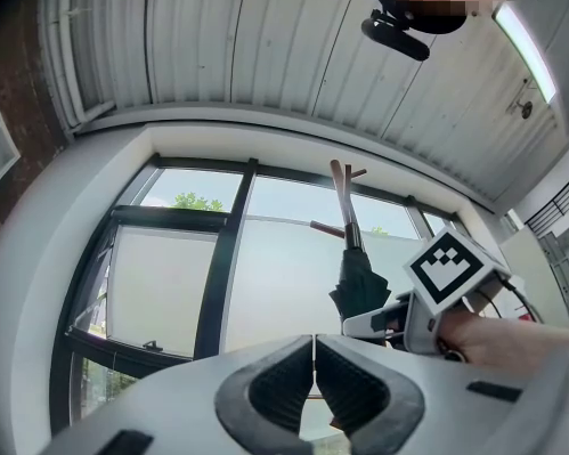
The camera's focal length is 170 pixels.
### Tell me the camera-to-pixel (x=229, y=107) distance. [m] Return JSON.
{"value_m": 1.29}

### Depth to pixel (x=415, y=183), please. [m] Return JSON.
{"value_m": 1.48}

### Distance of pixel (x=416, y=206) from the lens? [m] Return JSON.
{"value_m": 1.51}

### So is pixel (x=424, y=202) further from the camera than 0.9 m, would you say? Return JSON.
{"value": true}

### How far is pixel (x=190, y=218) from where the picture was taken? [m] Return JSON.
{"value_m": 1.06}

